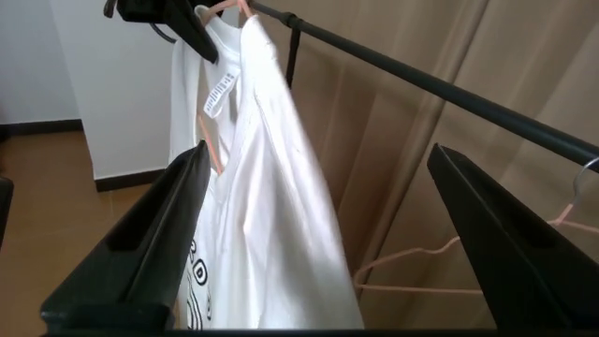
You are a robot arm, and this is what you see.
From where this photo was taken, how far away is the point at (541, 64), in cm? 55.5 cm
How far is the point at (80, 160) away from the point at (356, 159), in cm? 179.6 cm
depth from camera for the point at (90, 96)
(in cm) 148.3 cm
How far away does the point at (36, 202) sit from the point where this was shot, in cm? 155.9 cm
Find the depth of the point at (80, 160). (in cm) 188.7 cm
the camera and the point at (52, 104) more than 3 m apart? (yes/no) No
